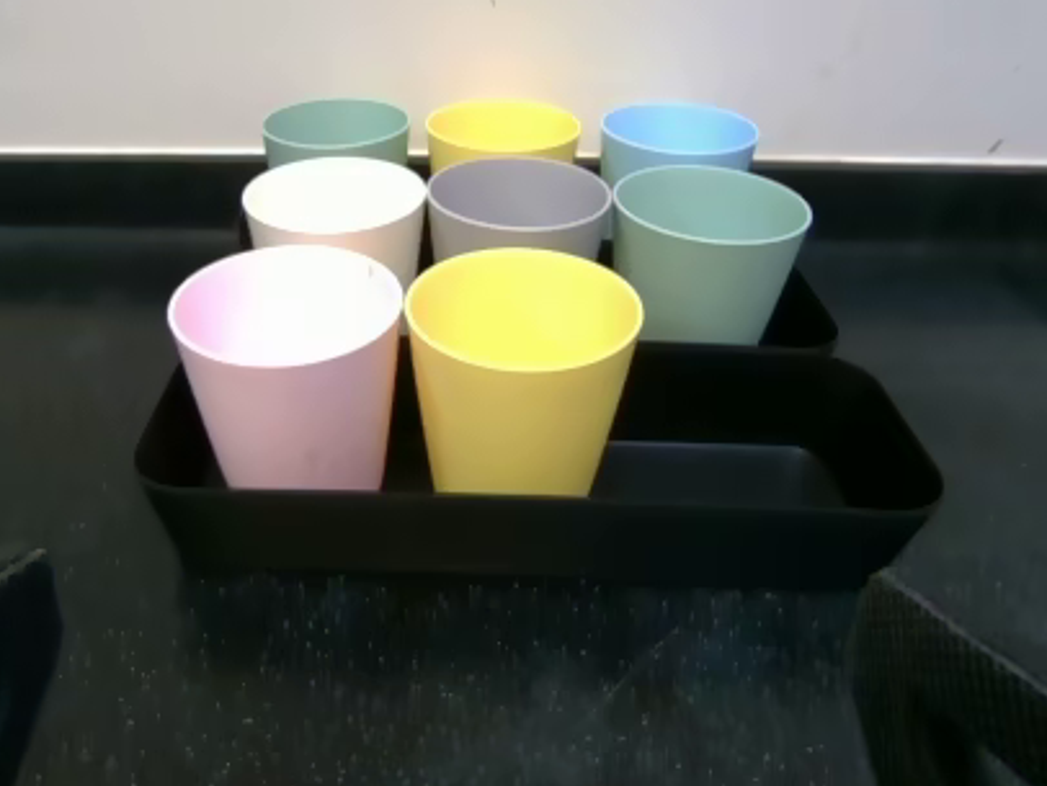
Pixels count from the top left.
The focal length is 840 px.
Euclidean distance the black tray located at column 733, row 429 to the yellow cup located at column 522, row 315 (inches): 4
